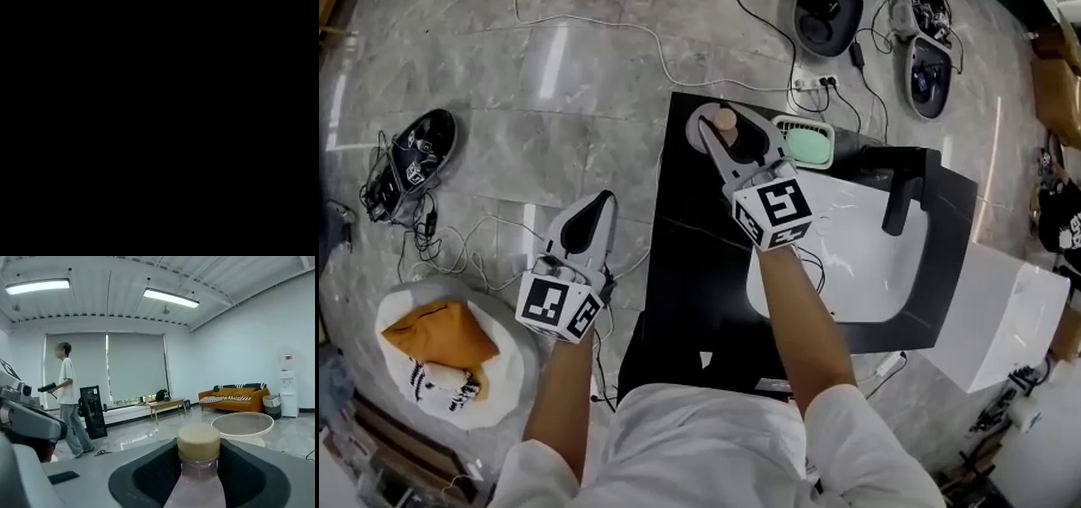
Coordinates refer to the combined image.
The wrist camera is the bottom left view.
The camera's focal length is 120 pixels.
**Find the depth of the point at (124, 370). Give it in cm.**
375.8 cm

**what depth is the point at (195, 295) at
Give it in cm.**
248.2 cm

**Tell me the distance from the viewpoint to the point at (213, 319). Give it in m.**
3.267 m

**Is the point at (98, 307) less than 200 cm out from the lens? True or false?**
False

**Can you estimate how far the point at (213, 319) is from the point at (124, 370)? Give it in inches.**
123.1 in

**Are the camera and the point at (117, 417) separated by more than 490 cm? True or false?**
False

